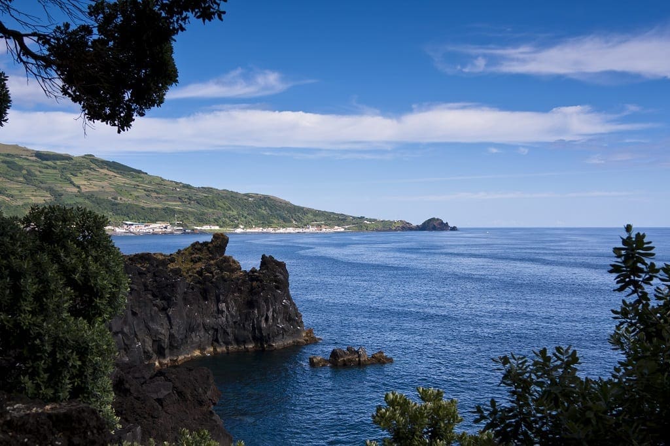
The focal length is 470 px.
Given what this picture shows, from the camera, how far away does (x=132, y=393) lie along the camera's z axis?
34219 mm

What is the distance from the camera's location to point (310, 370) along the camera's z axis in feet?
231

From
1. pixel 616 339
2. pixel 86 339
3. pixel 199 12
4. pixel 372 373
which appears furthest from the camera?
pixel 372 373

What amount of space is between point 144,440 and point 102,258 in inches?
530

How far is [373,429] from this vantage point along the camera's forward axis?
48812 millimetres

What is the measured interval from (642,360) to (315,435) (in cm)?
4482

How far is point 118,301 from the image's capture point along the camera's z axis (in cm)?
2456

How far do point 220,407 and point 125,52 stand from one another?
47.6 meters

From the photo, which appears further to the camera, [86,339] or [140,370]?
[140,370]

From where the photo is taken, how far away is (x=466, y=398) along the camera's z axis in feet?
182

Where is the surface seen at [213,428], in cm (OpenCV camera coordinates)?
(-1030, 1741, 4028)

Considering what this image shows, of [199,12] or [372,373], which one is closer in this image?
[199,12]

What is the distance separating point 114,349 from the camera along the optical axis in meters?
23.2

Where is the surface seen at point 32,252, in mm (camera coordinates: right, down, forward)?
(-14428, 1419, 22625)

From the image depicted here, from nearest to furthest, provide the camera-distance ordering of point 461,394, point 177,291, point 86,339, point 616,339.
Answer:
point 616,339 < point 86,339 < point 461,394 < point 177,291

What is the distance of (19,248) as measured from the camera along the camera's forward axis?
69.6 ft

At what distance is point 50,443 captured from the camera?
17.6 metres

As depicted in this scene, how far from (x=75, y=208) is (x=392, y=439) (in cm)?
2128

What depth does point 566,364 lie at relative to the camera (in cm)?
900

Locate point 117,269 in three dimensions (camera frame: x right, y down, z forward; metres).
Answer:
(-11.23, 2.38, 24.50)

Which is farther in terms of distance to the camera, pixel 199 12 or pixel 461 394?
pixel 461 394

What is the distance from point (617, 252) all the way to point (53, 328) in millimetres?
21502

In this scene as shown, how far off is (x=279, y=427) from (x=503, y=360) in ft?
151
